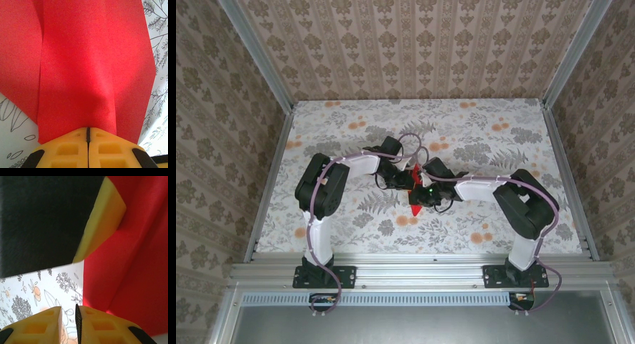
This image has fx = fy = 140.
Euclidean distance to the red paper plane at (133, 266) from fingertips - 2 in.
